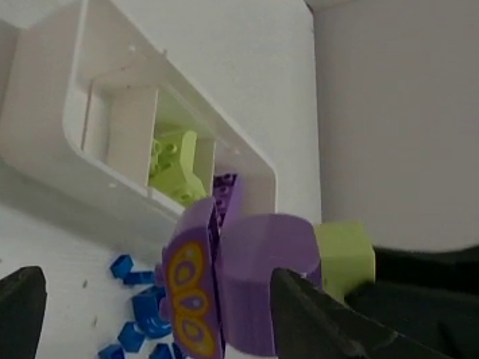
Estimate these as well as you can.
Prompt: Suppose a light puff of air blows the purple block near (258, 243) slightly toward the camera's left. Do the purple block near (258, 243) and the lime-green lego near (346, 246) end up further apart or closer together?
Response: further apart

Prompt: Mirror the photo across its vertical centre line. From the purple block near (258, 243), which way is the lime-green lego near (346, 246) now, right or left?
Response: left

